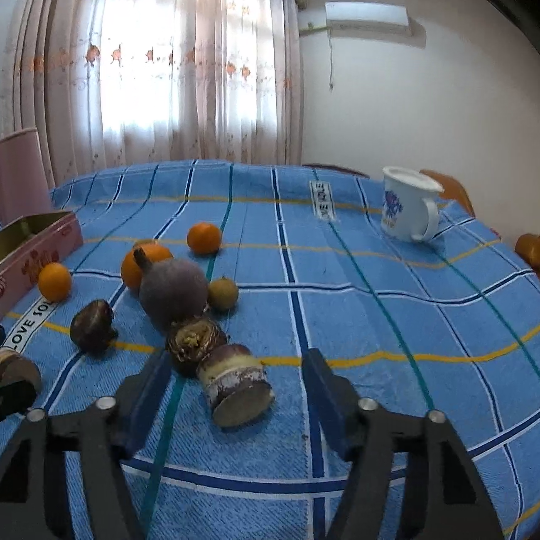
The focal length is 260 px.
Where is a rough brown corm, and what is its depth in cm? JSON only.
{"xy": [195, 338], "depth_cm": 14.2}
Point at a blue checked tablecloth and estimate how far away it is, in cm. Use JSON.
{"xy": [376, 315], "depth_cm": 18.0}
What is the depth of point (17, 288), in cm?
20.0
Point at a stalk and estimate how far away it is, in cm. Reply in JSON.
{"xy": [236, 388], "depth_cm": 10.8}
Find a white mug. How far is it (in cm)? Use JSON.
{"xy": [408, 210], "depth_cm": 28.8}
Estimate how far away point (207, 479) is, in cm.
9.4
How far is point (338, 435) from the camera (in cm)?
6.5
